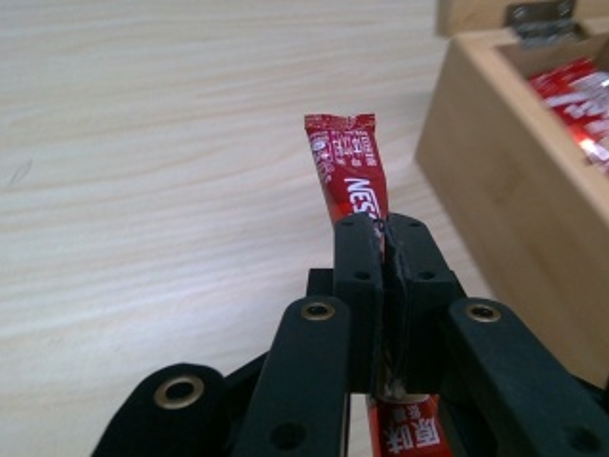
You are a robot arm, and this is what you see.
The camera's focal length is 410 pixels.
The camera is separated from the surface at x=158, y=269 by 18.9 centimeters.
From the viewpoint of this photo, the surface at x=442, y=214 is 20.7 centimeters away.
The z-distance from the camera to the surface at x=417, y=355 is 7.8 centimeters.
